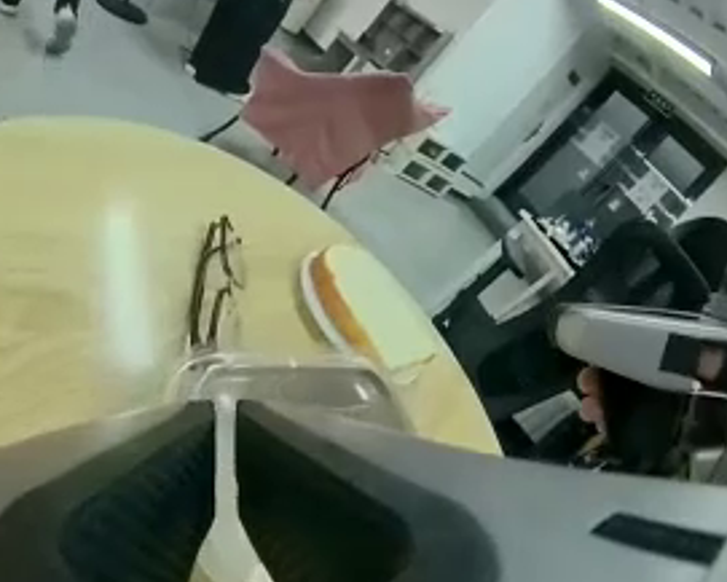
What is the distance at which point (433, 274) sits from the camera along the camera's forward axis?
2887 mm

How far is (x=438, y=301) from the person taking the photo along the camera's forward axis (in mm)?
2677

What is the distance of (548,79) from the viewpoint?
4206 millimetres

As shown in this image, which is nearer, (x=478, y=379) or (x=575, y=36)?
(x=478, y=379)

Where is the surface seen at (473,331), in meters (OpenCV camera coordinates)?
(0.341, 0.127, 1.334)

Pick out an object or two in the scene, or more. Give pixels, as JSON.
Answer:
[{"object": "container", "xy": [285, 376]}, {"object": "glasses", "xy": [218, 280]}]

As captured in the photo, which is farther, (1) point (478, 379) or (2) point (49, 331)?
(1) point (478, 379)

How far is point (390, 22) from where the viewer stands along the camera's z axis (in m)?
3.490

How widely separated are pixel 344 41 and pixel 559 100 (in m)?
2.772

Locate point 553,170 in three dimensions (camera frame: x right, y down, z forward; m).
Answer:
(2.483, -1.422, 5.146)

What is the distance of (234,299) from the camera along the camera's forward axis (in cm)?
31.3

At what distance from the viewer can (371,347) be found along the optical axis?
14.35 inches

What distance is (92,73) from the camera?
4.800 ft

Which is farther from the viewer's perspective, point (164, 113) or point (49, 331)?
point (164, 113)

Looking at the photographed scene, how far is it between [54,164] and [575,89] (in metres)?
5.717

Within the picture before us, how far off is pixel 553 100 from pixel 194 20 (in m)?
4.156

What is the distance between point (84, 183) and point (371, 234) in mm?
2379

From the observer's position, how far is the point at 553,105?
4689 millimetres
